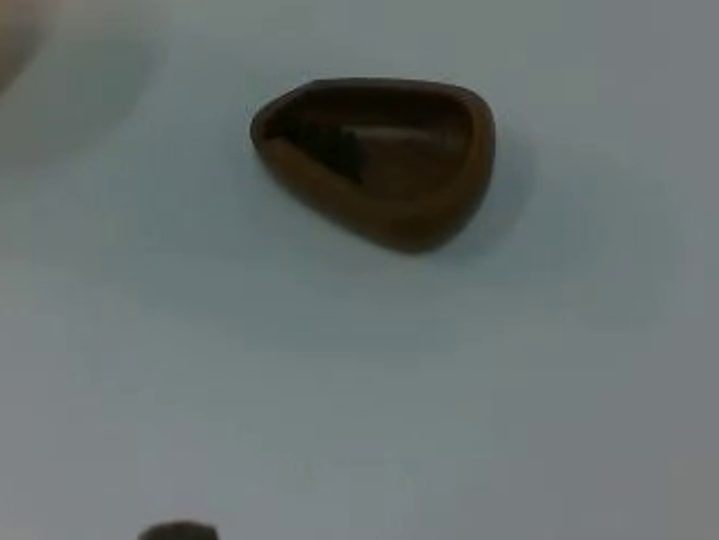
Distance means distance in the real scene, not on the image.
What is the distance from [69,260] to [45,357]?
0.148ft

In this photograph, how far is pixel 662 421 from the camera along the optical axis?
45.3cm

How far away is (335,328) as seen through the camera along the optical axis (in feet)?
1.567

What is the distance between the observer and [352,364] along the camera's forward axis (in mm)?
468

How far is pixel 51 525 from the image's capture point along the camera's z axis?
43.0cm

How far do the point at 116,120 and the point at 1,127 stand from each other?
0.047 metres

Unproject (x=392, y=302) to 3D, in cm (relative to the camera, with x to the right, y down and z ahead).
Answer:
(1.2, 1.2, 48.5)

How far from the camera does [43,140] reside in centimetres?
54.0

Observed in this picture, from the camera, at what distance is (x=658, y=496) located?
43.5cm

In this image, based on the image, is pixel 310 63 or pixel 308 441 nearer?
pixel 308 441

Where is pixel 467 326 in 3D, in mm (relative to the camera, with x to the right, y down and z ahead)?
(38, 20, 478)

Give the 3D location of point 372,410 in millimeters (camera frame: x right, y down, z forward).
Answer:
(4, 48, 456)

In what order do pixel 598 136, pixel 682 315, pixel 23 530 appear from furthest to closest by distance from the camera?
pixel 598 136, pixel 682 315, pixel 23 530

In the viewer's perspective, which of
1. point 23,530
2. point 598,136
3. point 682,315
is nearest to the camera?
point 23,530

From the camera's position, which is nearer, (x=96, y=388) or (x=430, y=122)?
(x=96, y=388)

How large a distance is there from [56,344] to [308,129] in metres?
0.129

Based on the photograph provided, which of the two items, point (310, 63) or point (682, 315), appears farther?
point (310, 63)

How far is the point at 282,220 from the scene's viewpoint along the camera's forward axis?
51.1 cm

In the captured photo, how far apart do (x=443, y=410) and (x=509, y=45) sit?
186 millimetres

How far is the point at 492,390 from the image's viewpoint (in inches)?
18.15

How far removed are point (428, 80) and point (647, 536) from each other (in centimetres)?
21.7

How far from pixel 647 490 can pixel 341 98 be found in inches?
7.48

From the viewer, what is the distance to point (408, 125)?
0.526 metres
